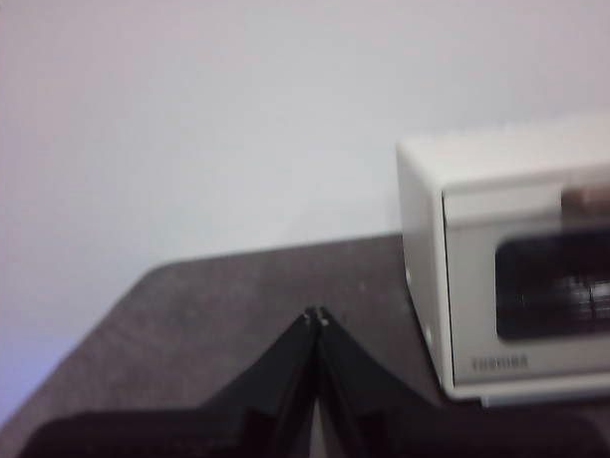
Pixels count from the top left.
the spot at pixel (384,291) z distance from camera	23.9 inches.
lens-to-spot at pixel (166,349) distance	22.0 inches.
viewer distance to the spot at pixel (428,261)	14.0 inches.
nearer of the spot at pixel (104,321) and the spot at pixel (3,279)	The spot at pixel (104,321).
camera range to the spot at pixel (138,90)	29.3 inches.
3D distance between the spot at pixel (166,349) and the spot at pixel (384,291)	11.3 inches.
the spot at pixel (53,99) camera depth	29.7 inches.
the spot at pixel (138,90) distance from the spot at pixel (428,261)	23.2 inches.
